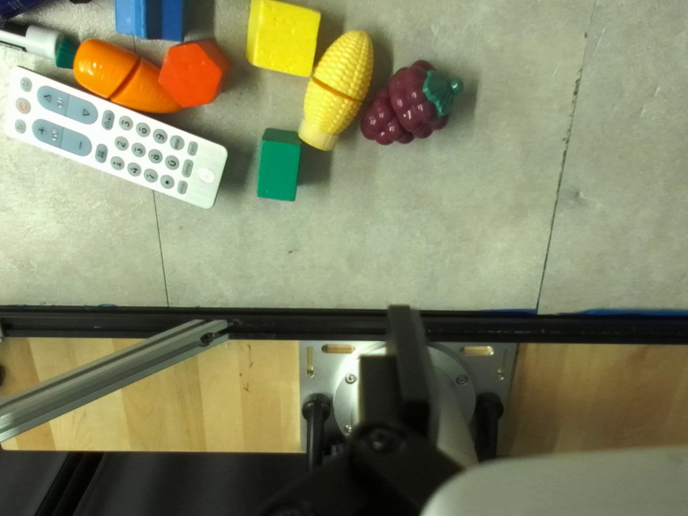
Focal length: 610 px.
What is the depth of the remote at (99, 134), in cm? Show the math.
Physical span ≈ 14.9 cm
Edges: (8, 99), (220, 180)
Span in pixels = √((220 − 8)² + (180 − 99)²) = 227 px
Distance = focal length × physical span ÷ span in pixels = 610 × 14.9 ÷ 227 = 40.0 cm
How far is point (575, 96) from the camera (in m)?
0.430
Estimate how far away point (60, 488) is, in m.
1.065
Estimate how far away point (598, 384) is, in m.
0.550
